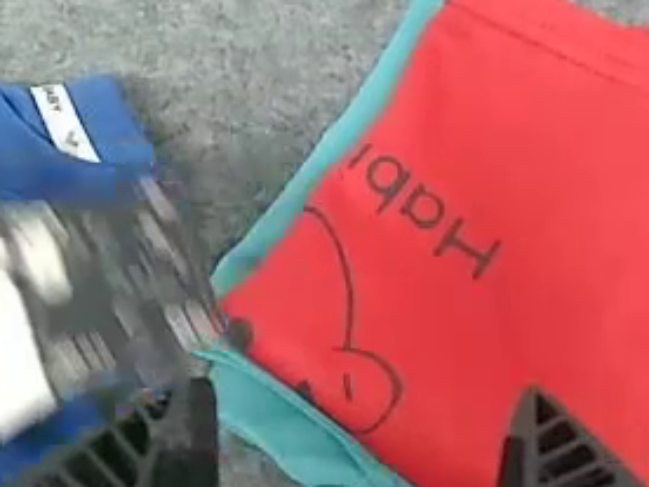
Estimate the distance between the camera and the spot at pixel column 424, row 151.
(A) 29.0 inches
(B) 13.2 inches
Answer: (B) 13.2 inches
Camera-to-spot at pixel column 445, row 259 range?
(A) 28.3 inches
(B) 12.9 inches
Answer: (B) 12.9 inches
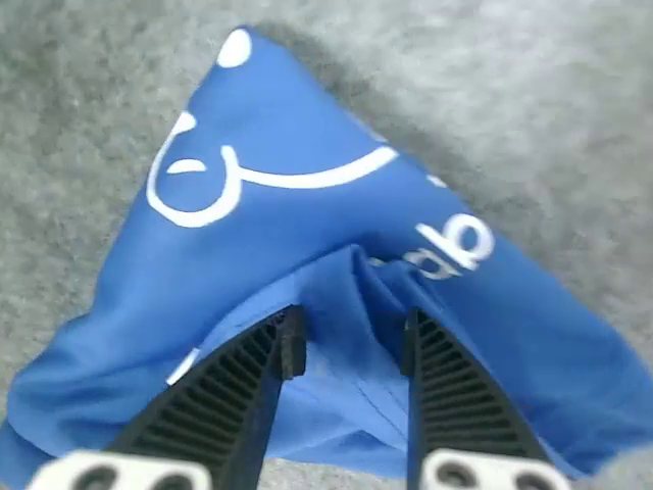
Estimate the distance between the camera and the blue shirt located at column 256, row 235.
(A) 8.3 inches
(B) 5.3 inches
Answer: (B) 5.3 inches
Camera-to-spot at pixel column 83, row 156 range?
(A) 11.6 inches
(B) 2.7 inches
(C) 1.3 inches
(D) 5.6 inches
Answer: (D) 5.6 inches
